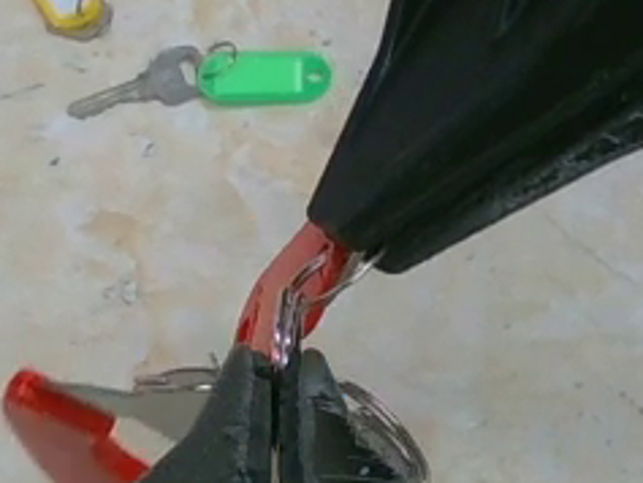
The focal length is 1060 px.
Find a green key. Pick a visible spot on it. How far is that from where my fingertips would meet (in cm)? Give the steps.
Where the fingertips would meet: at (281, 379), depth ~ 14.9 cm
Green key: at (234, 77), depth ~ 38.5 cm
Forward = object depth - fingertip depth = 38.5 - 14.9 = 23.6 cm
Right of the fingertips ~ -1.5 cm
Down from the fingertips ~ -7.9 cm
Total distance = sqrt(forward**2 + right**2 + down**2) = sqrt(23.6**2 + (-1.5)**2 + (-7.9)**2) = 24.9 cm
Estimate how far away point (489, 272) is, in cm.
33.6
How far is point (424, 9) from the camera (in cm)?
15.5
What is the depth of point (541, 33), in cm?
12.9
